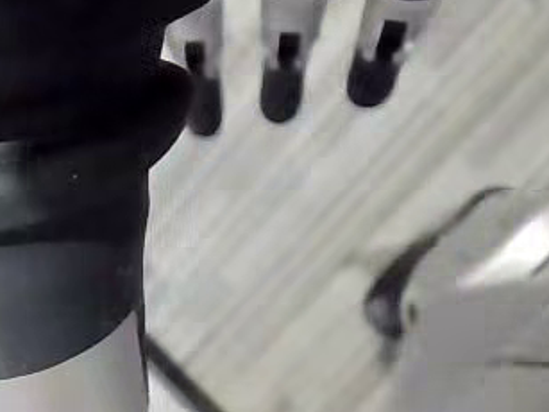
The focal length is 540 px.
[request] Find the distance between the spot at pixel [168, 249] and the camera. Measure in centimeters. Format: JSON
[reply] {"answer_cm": 68.3}
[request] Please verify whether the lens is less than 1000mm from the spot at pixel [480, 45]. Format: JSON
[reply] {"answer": true}
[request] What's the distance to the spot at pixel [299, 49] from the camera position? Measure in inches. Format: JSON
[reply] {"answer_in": 6.4}
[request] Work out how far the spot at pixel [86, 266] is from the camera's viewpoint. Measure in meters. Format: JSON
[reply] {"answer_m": 0.065}
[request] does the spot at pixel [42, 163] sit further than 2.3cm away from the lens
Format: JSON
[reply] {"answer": true}
